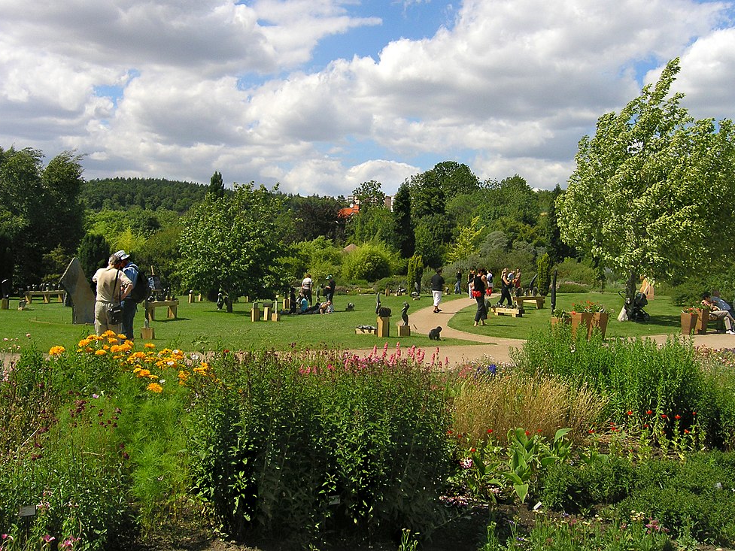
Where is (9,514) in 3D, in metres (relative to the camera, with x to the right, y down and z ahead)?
(-1.91, 1.28, 3.67)

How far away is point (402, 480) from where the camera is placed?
4.08 m

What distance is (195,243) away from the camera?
26329 millimetres

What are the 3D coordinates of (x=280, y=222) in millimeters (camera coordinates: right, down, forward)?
(-3543, -2169, 27784)

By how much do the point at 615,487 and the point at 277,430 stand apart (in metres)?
2.65

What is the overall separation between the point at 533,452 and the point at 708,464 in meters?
1.41

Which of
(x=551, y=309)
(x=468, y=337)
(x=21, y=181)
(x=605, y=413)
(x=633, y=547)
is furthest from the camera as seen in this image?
(x=21, y=181)

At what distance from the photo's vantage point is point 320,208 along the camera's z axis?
240ft

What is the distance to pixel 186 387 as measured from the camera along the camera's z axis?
17.0ft

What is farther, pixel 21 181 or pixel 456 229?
pixel 456 229

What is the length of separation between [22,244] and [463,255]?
31352 mm

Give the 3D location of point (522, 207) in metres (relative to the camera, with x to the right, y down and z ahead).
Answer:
(15.92, -7.03, 70.04)

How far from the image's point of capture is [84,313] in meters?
17.0

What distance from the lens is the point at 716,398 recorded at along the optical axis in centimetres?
671

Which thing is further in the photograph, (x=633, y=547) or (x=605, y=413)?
(x=605, y=413)

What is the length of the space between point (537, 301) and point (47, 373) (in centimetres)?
2188

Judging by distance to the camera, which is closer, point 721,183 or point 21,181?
point 721,183

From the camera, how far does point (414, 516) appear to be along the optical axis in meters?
4.14

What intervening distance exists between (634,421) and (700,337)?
12.0 meters

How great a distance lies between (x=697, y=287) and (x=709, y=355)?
1427cm

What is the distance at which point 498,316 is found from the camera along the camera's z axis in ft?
74.0

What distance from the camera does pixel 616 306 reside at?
26.0 m

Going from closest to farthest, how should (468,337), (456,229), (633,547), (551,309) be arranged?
1. (633,547)
2. (468,337)
3. (551,309)
4. (456,229)
